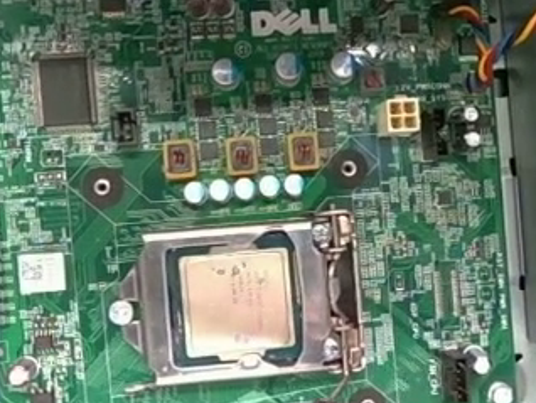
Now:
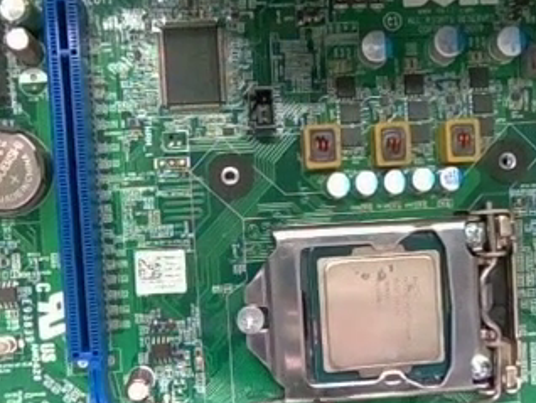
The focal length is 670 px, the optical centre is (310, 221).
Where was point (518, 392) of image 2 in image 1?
[364, 370]
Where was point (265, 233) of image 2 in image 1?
[135, 236]
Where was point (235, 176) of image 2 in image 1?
[106, 187]
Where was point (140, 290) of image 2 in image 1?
[24, 289]
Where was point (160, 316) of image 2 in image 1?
[43, 311]
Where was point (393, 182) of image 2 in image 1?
[242, 189]
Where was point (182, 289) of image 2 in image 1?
[62, 287]
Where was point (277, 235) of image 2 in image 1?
[145, 237]
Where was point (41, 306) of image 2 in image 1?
out of view
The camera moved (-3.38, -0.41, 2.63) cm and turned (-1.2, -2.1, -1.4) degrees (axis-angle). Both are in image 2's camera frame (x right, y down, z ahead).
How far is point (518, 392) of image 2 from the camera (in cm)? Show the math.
In image 1: (364, 370)
Lens distortion: small
With the camera's turn undone = (364, 370) rotated by (1.2, 2.1, 1.4) degrees = (385, 357)
Parallax in x = 385 - 518 = -133 px
Pixels from centre = 385 - 310 = 75 px
Depth = (focal length * move right - pixels from centre * move ahead) / parallax = (670 * (-3.38) - 75 * 2.63) / (-133) = (-2264.6 - 197.25) / (-133) = -2461.85 / (-133) = 18.5 cm
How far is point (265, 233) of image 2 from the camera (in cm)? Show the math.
In image 1: (135, 236)
Lens distortion: small
With the camera's turn undone = (135, 236) rotated by (1.2, 2.1, 1.4) degrees = (161, 218)
Parallax in x = 161 - 265 = -104 px
Pixels from centre = 161 - 310 = -149 px
Depth = (focal length * move right - pixels from centre * move ahead) / parallax = (670 * (-3.38) - (-149) * 2.63) / (-104) = (-2264.6 - (-391.87)) / (-104) = -1872.73 / (-104) = 18.0 cm
